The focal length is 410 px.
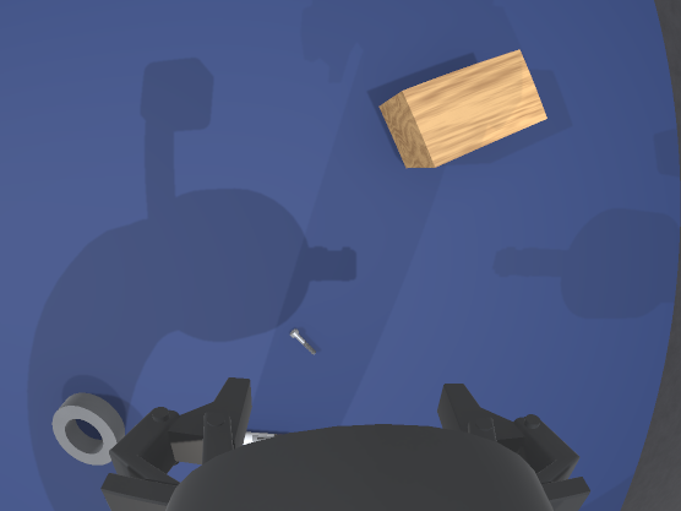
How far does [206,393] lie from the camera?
0.257m

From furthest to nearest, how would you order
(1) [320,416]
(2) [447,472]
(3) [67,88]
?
(1) [320,416], (3) [67,88], (2) [447,472]

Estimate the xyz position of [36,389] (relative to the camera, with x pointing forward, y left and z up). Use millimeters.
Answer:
(239, 232, -103)

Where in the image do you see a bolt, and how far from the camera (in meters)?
(301, 341), 0.254 meters

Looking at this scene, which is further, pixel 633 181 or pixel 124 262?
pixel 633 181

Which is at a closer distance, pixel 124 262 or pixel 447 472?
pixel 447 472

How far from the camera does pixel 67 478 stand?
25.7 cm

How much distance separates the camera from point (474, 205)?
256 millimetres

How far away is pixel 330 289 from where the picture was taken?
0.254 meters

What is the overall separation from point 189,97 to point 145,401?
20.7cm

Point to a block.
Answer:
(463,110)

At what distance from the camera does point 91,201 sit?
22.1cm

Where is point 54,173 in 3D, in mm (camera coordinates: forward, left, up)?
(214, 184, 54)

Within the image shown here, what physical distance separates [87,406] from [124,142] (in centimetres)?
18.0

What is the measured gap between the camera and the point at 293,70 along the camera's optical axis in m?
0.224

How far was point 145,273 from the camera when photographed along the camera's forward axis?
23.6cm

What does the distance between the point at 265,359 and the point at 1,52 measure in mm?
289

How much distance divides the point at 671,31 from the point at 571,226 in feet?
5.300

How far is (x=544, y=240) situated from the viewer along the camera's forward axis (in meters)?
0.269
